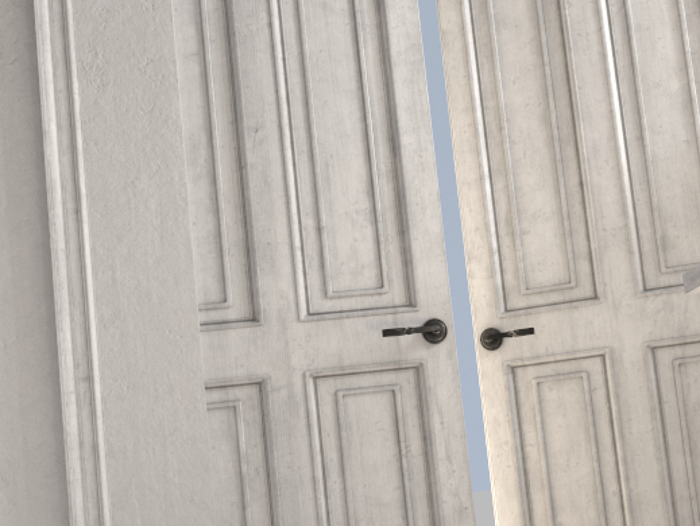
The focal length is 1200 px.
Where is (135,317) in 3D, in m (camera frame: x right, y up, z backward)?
(-0.65, -0.17, -3.74)

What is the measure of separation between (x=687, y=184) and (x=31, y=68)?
215 cm

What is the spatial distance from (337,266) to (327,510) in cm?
77

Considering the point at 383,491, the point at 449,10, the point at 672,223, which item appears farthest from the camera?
the point at 449,10

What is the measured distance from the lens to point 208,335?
375cm

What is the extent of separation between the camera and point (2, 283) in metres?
3.75

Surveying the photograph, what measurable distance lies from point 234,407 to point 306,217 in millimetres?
642

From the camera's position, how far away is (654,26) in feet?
13.5

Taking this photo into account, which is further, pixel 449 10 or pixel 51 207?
pixel 449 10

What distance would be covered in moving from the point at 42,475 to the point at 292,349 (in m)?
0.82

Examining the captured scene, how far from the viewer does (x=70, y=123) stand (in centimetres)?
385

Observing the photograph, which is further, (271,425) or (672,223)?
(672,223)

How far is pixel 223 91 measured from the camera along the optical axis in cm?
392

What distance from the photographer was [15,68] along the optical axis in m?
3.88

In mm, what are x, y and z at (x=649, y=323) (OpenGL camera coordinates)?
(1006, -200, -3947)

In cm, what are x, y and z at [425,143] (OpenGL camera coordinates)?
(25, 39, -389)

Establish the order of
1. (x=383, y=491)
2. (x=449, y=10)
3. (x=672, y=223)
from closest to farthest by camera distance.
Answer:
(x=383, y=491) → (x=672, y=223) → (x=449, y=10)

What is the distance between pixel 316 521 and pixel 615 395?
1.10 metres

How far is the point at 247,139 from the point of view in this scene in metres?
3.88

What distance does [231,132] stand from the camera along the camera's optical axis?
390 cm

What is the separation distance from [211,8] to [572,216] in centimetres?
139

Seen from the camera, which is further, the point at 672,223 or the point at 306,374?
the point at 672,223

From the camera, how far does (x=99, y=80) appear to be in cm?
388
